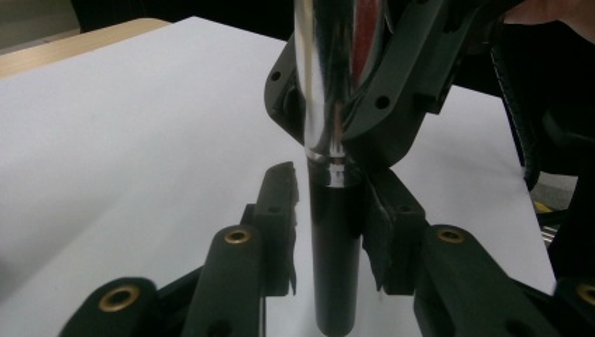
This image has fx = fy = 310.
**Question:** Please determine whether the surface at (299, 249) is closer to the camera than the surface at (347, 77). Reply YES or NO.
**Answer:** NO

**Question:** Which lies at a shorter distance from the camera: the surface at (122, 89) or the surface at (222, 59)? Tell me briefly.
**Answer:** Should be the surface at (122, 89).

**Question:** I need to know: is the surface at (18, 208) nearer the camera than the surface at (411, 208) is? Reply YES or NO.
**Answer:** NO

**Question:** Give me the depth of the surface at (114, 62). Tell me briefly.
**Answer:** Around 35.0 cm.

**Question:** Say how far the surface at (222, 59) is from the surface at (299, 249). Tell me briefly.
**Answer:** Looks like 29.7 cm.

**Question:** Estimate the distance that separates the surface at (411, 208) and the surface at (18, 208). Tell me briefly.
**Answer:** 23.2 cm

